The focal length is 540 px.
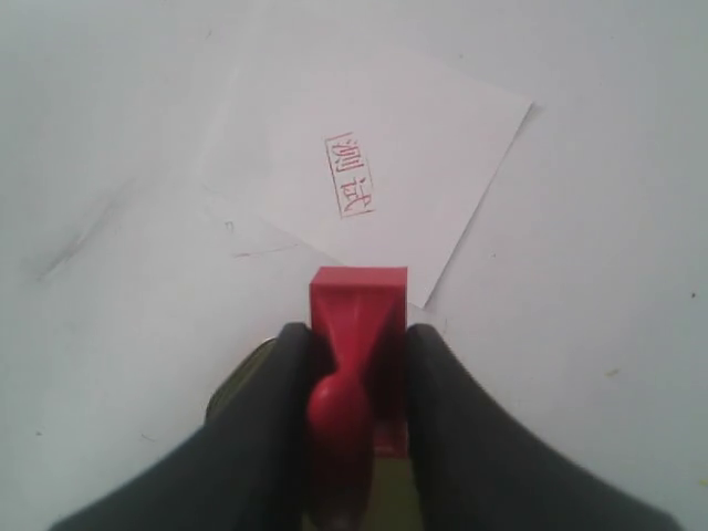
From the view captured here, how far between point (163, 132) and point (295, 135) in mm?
82

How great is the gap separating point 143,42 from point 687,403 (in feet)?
1.06

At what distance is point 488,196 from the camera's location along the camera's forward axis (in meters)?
0.24

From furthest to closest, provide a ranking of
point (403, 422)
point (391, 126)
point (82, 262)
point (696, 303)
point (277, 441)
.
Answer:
point (82, 262) > point (391, 126) > point (696, 303) > point (403, 422) > point (277, 441)

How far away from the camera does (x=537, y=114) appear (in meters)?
0.24

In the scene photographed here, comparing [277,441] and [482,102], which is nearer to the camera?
[277,441]

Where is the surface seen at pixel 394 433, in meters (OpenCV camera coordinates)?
(0.009, 0.041, 0.115)

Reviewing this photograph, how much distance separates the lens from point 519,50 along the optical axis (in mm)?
242

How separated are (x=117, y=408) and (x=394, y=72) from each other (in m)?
0.24

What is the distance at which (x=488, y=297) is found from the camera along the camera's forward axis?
0.24 metres

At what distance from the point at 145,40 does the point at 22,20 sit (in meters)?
0.10

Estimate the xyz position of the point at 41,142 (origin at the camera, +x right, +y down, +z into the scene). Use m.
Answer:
(-0.191, -0.061, 0.338)

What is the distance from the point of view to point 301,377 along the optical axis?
10.5 centimetres

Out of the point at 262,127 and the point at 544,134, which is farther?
the point at 262,127

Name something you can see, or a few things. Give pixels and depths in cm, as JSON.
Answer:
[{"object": "red stamp", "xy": [357, 333], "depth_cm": 10.8}, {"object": "small red imprint", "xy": [350, 174], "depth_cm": 26.8}]

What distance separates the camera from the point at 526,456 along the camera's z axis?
2.75 inches

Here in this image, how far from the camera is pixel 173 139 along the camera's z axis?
30.4cm

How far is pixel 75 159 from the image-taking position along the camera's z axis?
0.33m
